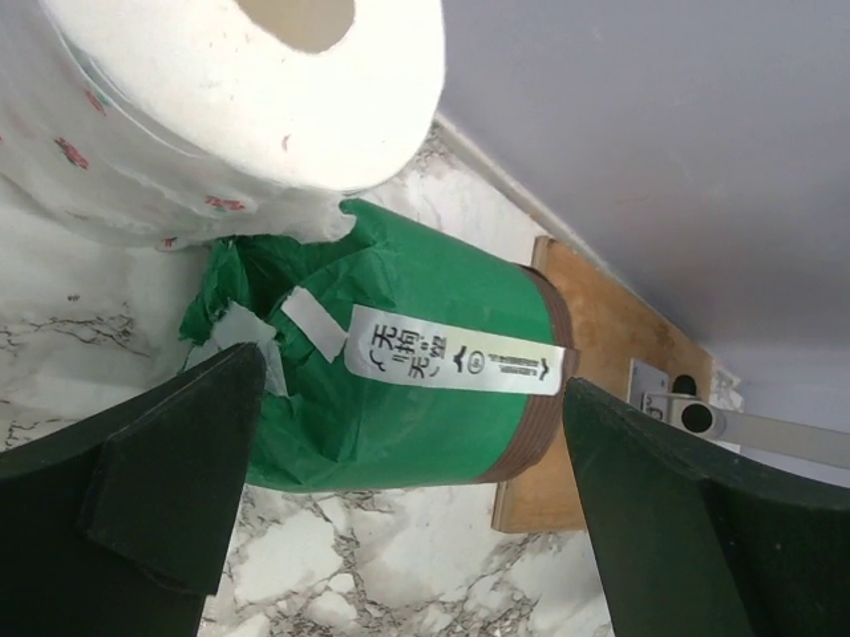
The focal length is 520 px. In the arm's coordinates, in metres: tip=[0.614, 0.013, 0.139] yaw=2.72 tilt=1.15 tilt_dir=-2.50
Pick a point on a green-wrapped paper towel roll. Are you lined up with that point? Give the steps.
Green-wrapped paper towel roll: pixel (429, 358)
Where the gripper would land if lowered vertically: (399, 389)
Gap right in the picture ≈ 0.010 m
Gap up in the picture ≈ 0.009 m
Picture right, in the arm's axes = (cos(yaw), sin(yaw)) = (cos(2.72), sin(2.72)) = (-0.912, 0.409)
Picture up, in the arm's axes = (-sin(yaw), cos(yaw)) = (-0.409, -0.912)
Move = gap right * picture right + gap up * picture up = 0.010 * (-0.912, 0.409) + 0.009 * (-0.409, -0.912) = (-0.013, -0.004) m
New position = tip + move = (0.614, 0.013) + (-0.013, -0.004) = (0.601, 0.009) m
Distance to move = sqrt((-0.013)^2 + (-0.004)^2) = 0.014 m
Lined up (within 0.02 m)? 0.014 < 0.02, so yes
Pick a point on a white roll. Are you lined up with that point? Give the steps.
White roll: pixel (166, 122)
Where the gripper would land if lowered vertically: (399, 389)
Gap right in the picture ≈ -0.068 m
Gap up in the picture ≈ 0.056 m
Picture right, in the arm's axes = (cos(yaw), sin(yaw)) = (cos(2.72), sin(2.72)) = (-0.912, 0.409)
Picture up, in the arm's axes = (-sin(yaw), cos(yaw)) = (-0.409, -0.912)
Move = gap right * picture right + gap up * picture up = -0.068 * (-0.912, 0.409) + 0.056 * (-0.409, -0.912) = (0.039, -0.079) m
New position = tip + move = (0.614, 0.013) + (0.039, -0.079) = (0.653, -0.066) m
Distance to move = sqrt(0.039^2 + (-0.079)^2) = 0.088 m
Lined up (within 0.02 m)? 0.088 >= 0.02, so no
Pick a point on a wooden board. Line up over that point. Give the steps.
Wooden board: pixel (618, 328)
Where the gripper would land if lowered vertically: (399, 389)
Gap right in the picture ≈ 0.368 m
Gap up in the picture ≈ 0.029 m
Picture right, in the arm's axes = (cos(yaw), sin(yaw)) = (cos(2.72), sin(2.72)) = (-0.912, 0.409)
Picture up, in the arm's axes = (-sin(yaw), cos(yaw)) = (-0.409, -0.912)
Move = gap right * picture right + gap up * picture up = 0.368 * (-0.912, 0.409) + 0.029 * (-0.409, -0.912) = (-0.347, 0.124) m
New position = tip + move = (0.614, 0.013) + (-0.347, 0.124) = (0.267, 0.137) m
Distance to move = sqrt((-0.347)^2 + 0.124^2) = 0.368 m
Lined up already (within 0.02 m)? 0.368 >= 0.02, so no
